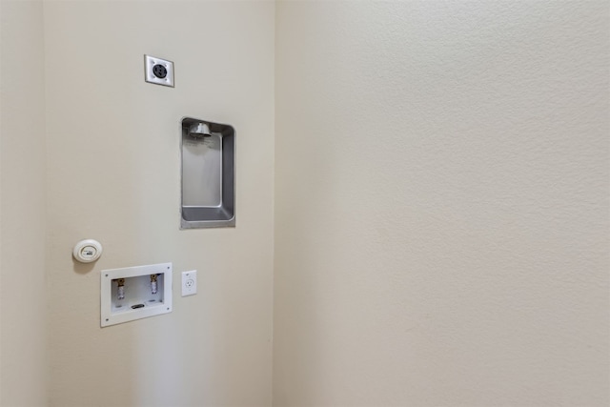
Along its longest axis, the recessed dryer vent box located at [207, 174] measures 0.49 m.
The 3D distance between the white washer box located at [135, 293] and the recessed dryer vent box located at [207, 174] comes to 0.57 m.
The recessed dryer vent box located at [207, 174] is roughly 0.24 m across.
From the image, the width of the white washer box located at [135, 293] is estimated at 0.29 m.
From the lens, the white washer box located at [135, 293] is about 1.26 m away.
